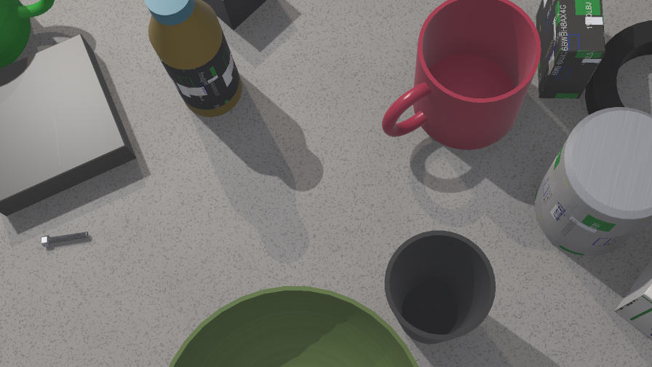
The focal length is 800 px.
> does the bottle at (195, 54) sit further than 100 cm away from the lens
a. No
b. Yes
a
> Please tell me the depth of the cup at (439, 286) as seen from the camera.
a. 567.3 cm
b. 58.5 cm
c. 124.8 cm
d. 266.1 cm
b
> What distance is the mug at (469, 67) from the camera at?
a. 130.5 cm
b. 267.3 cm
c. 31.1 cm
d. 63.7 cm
d
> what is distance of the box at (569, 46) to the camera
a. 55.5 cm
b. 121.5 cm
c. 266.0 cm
a
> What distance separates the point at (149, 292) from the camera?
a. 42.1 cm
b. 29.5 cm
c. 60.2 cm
c
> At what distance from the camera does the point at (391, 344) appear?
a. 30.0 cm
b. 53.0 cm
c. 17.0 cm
b
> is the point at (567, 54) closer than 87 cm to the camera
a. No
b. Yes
b
